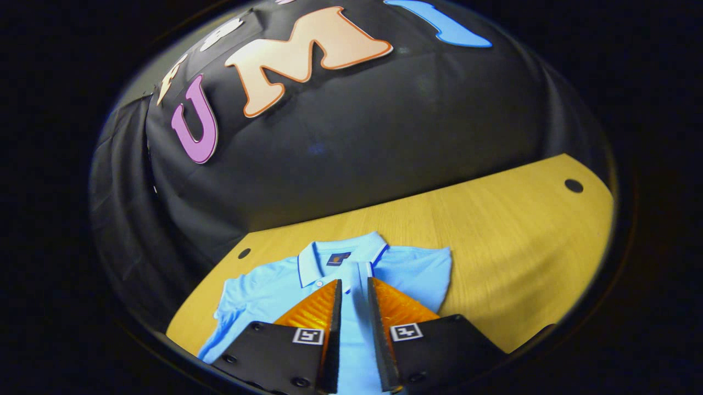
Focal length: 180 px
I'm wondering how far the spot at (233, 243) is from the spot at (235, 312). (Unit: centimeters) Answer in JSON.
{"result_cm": 47.5}
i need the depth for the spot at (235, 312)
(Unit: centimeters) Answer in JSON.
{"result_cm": 21.6}
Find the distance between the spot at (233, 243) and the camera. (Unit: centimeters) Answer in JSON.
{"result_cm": 60.0}
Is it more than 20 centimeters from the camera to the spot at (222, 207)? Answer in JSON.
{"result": true}
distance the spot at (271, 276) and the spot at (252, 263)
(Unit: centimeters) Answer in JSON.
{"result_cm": 13.4}
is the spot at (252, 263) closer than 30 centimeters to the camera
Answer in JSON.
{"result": false}
